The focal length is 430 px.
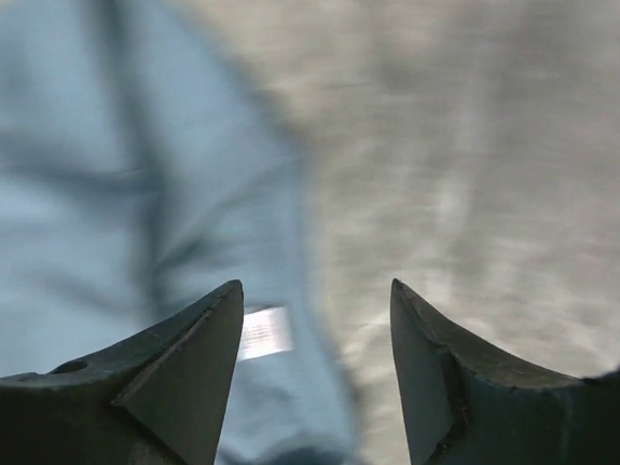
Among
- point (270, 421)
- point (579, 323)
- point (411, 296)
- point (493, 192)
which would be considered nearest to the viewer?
point (411, 296)

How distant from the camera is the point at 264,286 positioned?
209 millimetres

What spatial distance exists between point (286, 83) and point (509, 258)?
0.13 metres

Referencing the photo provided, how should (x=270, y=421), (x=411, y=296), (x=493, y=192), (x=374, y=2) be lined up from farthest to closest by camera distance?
(x=270, y=421), (x=493, y=192), (x=374, y=2), (x=411, y=296)

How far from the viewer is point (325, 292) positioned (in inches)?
8.23

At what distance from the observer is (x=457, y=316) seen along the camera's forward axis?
0.21 m

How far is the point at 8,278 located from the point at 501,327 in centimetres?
24.8

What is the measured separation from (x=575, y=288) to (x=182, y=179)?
19.6cm

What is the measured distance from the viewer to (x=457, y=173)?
18.5cm

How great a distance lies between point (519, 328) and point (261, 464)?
0.17m

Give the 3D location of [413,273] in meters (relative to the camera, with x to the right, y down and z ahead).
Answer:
(0.050, 0.020, 0.204)

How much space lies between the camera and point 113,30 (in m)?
0.17

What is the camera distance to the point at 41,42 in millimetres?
172

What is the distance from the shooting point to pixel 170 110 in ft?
0.59

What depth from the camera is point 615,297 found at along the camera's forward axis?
0.674 ft

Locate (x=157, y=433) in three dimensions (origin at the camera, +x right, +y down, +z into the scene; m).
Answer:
(-0.028, 0.037, 0.079)

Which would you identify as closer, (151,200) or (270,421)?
(151,200)

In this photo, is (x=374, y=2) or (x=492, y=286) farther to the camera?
(x=492, y=286)

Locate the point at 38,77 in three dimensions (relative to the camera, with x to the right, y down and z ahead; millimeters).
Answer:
(-110, -63, 177)

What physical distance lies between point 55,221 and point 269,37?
12.8 centimetres

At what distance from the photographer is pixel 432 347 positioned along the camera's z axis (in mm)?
85

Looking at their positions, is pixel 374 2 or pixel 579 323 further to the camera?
pixel 579 323

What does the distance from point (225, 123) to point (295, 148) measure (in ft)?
0.10
